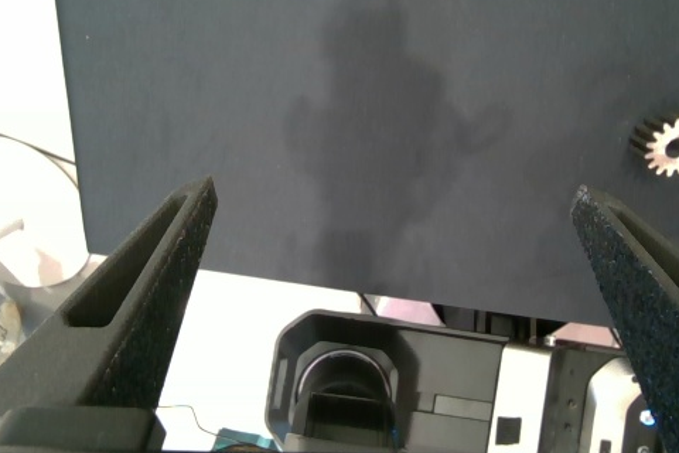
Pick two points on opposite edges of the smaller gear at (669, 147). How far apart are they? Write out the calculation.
Physical size ≈ 4.0 cm
Edges: (667, 120), (672, 174)
Size in the image = √((672 − 667)² + (174 − 120)²) = 54 px
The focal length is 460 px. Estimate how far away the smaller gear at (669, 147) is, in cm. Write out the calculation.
Depth = focal length × physical size ÷ size in the image = 460 × 4.0 ÷ 54 = 34.1 cm
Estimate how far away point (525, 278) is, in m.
0.396
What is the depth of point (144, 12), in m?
0.325
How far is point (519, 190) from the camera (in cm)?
36.6
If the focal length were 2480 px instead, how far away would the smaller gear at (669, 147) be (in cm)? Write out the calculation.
Depth = focal length × physical size ÷ size in the image = 2480 × 4.0 ÷ 54 = 183.7 cm
